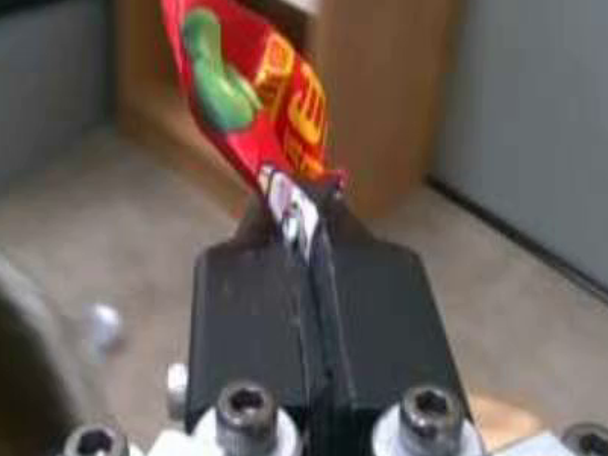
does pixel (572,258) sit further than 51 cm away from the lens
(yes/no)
Yes
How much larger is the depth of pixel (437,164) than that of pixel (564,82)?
~18.4 cm
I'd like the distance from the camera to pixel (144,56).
~117.6 cm
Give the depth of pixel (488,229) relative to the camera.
~115.0 cm
